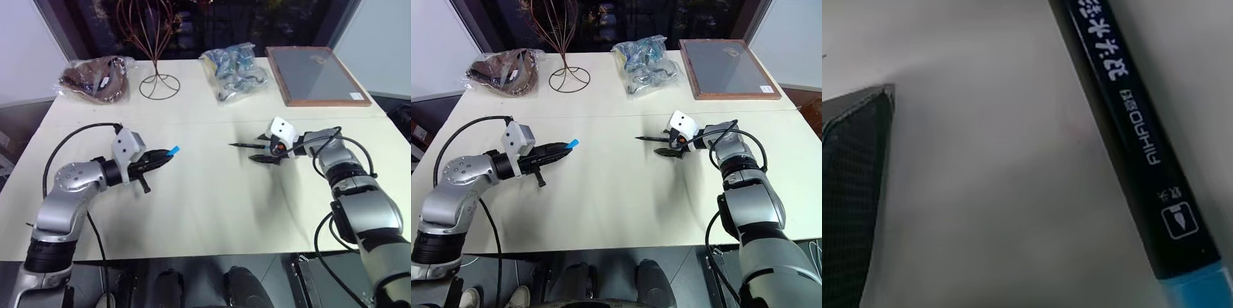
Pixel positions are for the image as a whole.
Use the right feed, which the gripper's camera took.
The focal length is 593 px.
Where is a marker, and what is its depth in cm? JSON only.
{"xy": [1103, 44], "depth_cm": 10.7}
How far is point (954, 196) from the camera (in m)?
0.106
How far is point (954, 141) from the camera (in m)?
0.109
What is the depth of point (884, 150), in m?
0.100
